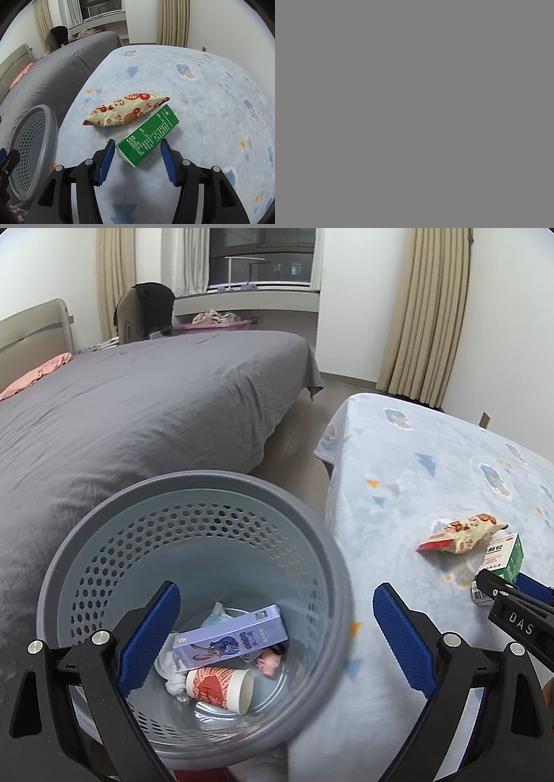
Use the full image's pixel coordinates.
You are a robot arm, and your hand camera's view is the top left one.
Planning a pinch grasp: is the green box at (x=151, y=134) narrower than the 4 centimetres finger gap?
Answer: Yes.
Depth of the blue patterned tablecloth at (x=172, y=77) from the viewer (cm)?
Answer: 23.2 centimetres.
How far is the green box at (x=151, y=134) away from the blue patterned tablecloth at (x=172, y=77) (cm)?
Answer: 17.8 centimetres.
